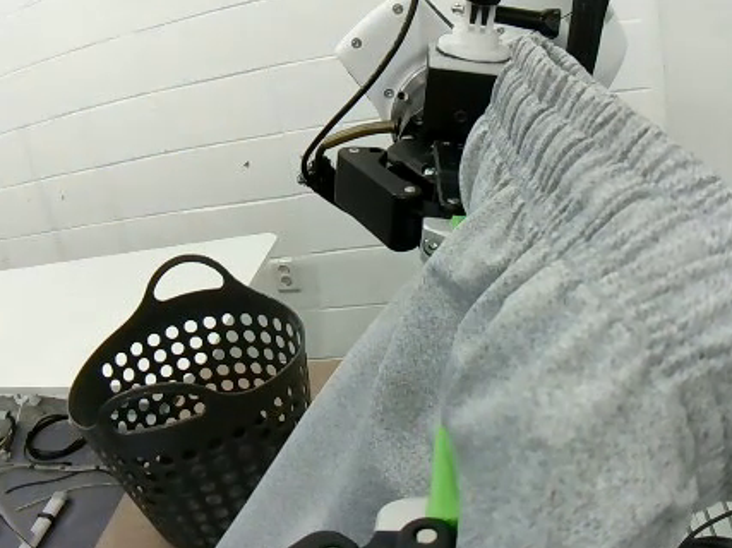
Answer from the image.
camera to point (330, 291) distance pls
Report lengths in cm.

Depth: 189.5 centimeters.

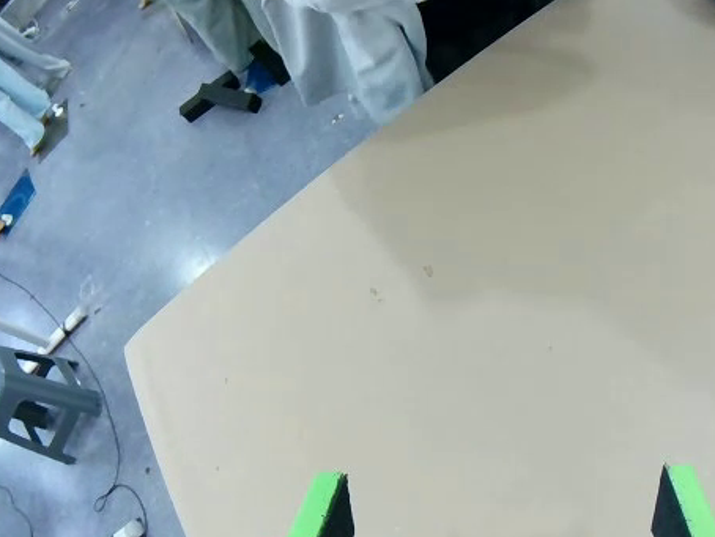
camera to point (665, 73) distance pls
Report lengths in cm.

Depth: 49.2 centimeters.

